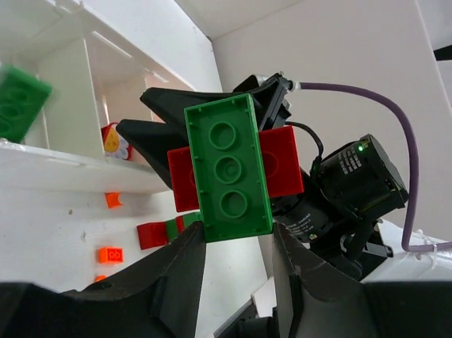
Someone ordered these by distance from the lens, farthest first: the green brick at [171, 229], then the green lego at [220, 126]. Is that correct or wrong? correct
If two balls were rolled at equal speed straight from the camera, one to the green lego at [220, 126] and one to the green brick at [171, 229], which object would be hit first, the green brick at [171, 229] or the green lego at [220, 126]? the green lego
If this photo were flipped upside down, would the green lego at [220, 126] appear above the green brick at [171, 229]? no
